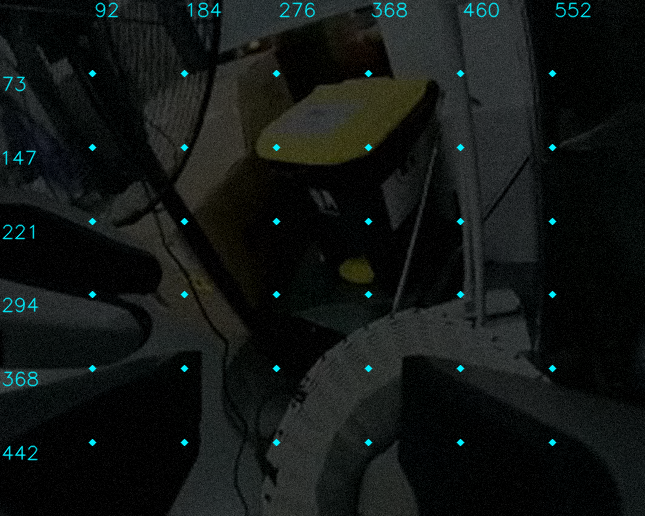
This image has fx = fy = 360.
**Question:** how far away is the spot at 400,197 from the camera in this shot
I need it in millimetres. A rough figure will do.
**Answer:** About 900 mm

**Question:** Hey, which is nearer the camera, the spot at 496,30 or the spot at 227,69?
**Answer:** The spot at 496,30

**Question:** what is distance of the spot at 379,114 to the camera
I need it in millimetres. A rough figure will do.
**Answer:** About 784 mm

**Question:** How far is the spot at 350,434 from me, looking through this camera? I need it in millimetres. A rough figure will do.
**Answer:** About 624 mm

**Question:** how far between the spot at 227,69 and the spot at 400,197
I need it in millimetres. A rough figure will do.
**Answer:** About 750 mm

